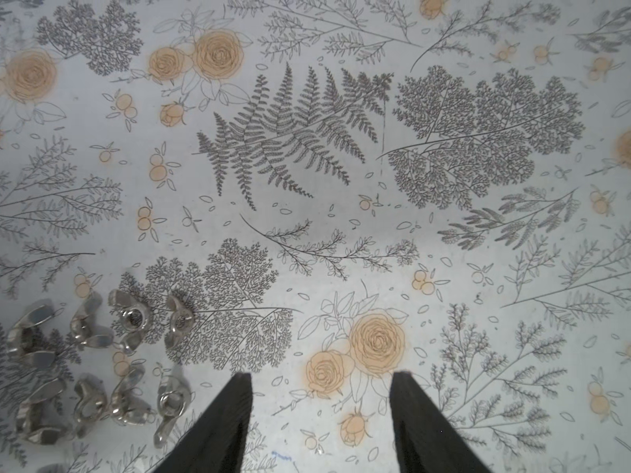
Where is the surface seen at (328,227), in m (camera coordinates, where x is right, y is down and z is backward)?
(0.009, -0.006, -0.193)

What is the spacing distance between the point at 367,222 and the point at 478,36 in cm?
16.4

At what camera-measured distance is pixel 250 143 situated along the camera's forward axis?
20.1 cm

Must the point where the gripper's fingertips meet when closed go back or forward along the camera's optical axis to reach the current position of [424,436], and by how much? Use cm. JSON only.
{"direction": "back", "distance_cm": 2.8}

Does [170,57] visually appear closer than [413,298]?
No

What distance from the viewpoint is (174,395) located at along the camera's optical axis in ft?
0.597

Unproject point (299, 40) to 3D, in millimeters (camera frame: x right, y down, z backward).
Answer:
(-13, -143, -208)

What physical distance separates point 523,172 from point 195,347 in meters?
0.266

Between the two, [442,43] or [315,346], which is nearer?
[315,346]

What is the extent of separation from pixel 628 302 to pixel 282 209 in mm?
253

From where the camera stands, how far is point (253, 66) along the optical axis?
20.7cm

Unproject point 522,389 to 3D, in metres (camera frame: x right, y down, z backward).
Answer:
(0.142, 0.098, -0.179)

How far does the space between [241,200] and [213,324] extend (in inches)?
3.35

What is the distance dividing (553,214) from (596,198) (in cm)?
3.5

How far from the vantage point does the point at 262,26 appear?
0.689ft

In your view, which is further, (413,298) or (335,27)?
(335,27)

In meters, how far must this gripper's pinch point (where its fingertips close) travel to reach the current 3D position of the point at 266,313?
0.100

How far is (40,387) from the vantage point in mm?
179

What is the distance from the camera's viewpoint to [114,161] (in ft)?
0.661

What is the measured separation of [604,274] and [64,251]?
389 millimetres

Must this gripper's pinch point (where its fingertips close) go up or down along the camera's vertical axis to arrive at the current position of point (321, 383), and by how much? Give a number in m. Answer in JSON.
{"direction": "down", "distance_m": 0.043}

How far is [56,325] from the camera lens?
0.191 metres

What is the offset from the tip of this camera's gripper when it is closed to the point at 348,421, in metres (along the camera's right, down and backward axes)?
(0.020, 0.066, -0.084)

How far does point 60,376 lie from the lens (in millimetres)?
188

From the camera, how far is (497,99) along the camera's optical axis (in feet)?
0.657
